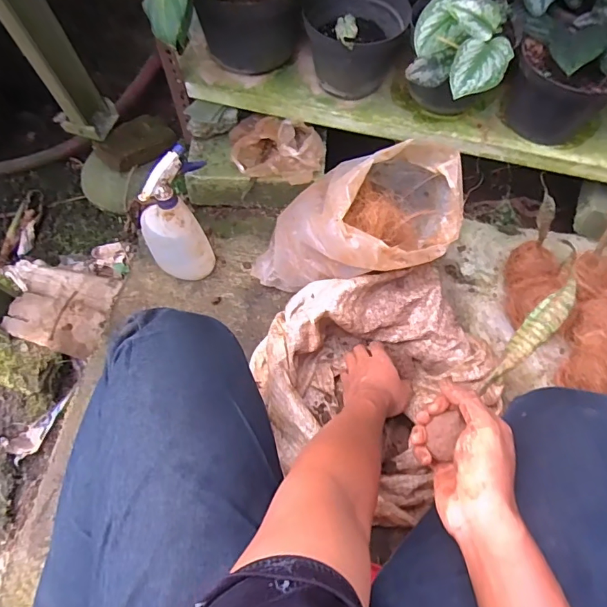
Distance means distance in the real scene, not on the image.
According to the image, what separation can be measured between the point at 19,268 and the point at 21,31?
398 mm

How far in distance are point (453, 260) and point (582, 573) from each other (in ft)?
1.889

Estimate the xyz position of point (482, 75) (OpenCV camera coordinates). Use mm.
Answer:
(221, -281, 557)

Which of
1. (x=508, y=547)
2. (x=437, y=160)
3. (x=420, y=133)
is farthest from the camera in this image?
(x=420, y=133)

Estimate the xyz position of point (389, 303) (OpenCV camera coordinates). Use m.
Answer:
(0.134, -0.001, 0.704)

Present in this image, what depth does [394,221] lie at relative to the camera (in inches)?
23.76

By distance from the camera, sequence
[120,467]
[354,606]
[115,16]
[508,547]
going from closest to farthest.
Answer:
[354,606]
[508,547]
[120,467]
[115,16]

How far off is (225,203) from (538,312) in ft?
2.071

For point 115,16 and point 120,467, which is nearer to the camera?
point 120,467

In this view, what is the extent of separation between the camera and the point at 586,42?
2.113 feet

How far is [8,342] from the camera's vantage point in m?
0.801

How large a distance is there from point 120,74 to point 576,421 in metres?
1.265

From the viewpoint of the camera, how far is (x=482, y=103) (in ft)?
2.612

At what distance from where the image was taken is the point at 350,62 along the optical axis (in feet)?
2.501

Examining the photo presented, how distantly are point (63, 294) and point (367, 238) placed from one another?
0.571m

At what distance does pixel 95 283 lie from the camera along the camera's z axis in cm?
85.4

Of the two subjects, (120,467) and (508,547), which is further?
(120,467)

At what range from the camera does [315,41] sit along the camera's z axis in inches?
29.68

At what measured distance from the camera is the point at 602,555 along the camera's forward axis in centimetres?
38.2

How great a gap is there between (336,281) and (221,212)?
0.334 m

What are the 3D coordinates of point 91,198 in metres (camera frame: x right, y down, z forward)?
(-0.455, -0.227, 0.974)

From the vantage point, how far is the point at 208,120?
2.754 feet

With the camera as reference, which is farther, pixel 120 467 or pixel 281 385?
pixel 281 385
